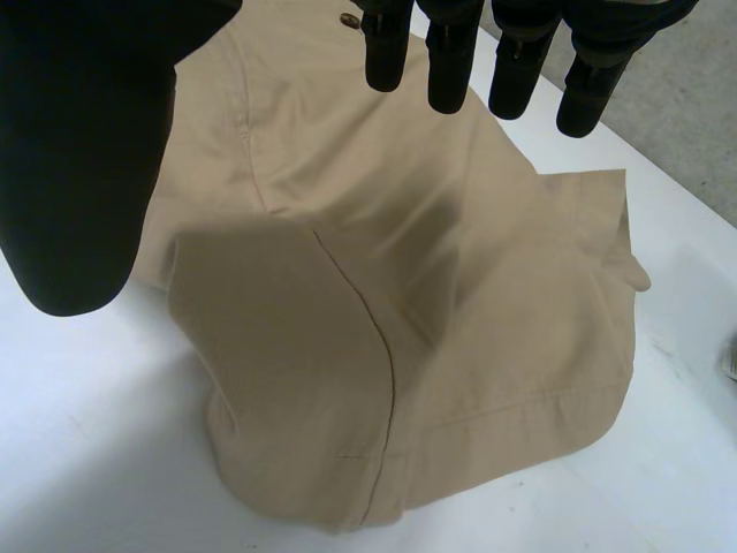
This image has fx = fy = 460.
Prompt: the spot at pixel (671, 475) further from lens than the spot at pixel (660, 257)
Response: no

Prompt: Compute the depth of the spot at pixel (457, 504) in camera coordinates. In millimetres, please. Digits only.
Response: 200

Prompt: When you look at this picture and think about how far things are from the camera, which would you say is nearer, the spot at pixel (466, 509) or the spot at pixel (555, 160)?
Response: spot at pixel (466, 509)

Prompt: Say how far the spot at pixel (660, 257) is from the spot at pixel (555, 160). In millimetres, please. Digits only.
Response: 142

